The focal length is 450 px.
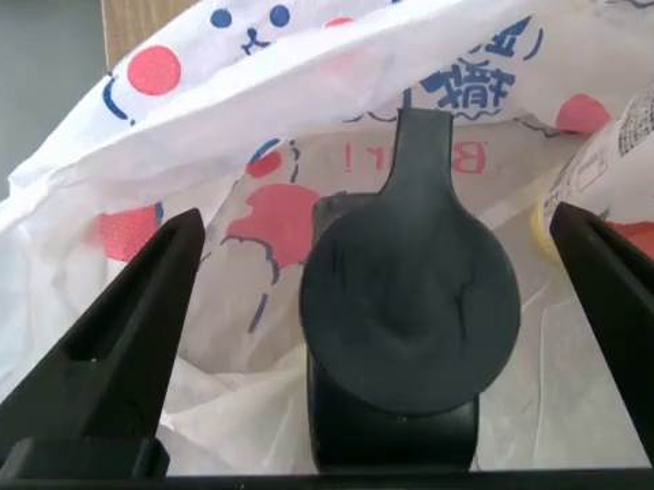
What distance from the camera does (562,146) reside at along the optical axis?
0.21m

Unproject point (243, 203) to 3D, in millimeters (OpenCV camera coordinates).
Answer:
(-38, -19, 206)

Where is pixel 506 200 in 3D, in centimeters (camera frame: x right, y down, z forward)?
(8.3, -2.1, 20.4)

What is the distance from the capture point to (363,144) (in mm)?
210

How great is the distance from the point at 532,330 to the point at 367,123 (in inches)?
4.65

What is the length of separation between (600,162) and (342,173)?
0.10 meters

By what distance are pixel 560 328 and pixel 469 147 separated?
91 millimetres

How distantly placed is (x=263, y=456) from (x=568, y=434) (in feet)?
0.40

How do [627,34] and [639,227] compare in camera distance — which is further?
[627,34]

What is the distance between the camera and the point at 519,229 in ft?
0.66

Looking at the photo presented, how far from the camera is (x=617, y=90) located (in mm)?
199

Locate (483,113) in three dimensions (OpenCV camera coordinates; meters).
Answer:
(0.074, -0.063, 0.210)

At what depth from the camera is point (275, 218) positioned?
0.661 feet

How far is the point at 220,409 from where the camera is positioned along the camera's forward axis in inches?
7.02

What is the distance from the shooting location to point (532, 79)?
0.20 metres

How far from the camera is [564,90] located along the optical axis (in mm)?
203

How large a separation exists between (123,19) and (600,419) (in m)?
0.32

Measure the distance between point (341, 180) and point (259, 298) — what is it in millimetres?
65

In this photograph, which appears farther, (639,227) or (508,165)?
(508,165)

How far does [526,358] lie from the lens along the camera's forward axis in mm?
186

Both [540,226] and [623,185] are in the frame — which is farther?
[540,226]
